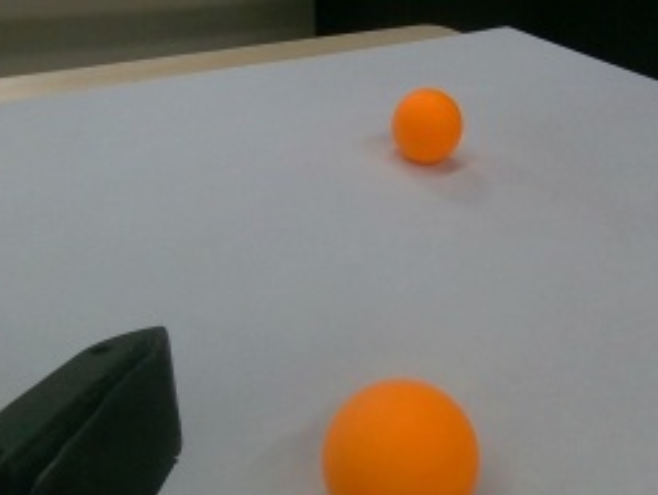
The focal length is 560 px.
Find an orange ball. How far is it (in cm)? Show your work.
Position in the image: (402, 449)
Edge pixels: (322, 460), (477, 460)
Apparent size = 477 - 322 = 155 px
Real size ~ 3.8 cm
Depth = focal length * real size / apparent size = 560 * 3.8 / 155 = 13.7 cm
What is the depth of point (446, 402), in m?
0.142
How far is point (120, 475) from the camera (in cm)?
6.9
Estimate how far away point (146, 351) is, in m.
0.077
